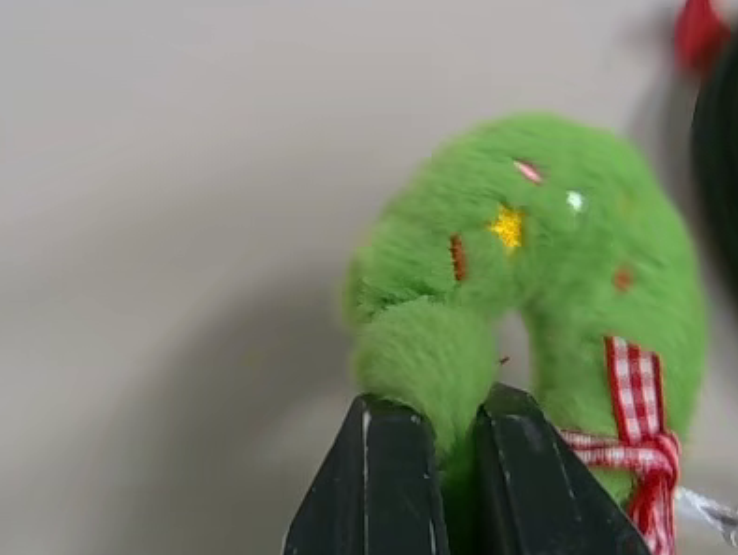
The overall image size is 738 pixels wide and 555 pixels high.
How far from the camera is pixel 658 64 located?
0.204 m

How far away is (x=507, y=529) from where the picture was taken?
64mm

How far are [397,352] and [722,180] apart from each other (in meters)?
0.104

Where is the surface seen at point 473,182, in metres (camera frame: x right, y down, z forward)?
(0.014, -0.013, 0.103)

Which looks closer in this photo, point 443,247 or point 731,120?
point 443,247

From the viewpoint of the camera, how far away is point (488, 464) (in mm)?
73

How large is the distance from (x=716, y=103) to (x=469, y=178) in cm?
9.4

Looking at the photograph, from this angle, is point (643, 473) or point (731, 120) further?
point (731, 120)

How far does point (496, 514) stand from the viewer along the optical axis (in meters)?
0.066

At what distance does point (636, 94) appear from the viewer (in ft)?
0.647

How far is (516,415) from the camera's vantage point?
8.3cm

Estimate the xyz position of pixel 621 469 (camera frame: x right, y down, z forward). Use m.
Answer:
(0.035, 0.027, 0.100)

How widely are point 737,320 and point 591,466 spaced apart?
7.7cm

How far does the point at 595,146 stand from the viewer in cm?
10.8

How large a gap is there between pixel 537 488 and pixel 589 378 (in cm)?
3.9

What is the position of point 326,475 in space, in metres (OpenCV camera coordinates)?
(-0.004, 0.020, 0.074)

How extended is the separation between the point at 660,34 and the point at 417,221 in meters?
0.145

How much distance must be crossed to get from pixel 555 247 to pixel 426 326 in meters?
0.025

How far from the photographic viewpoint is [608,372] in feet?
0.340

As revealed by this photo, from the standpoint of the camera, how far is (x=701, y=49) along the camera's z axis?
0.189m
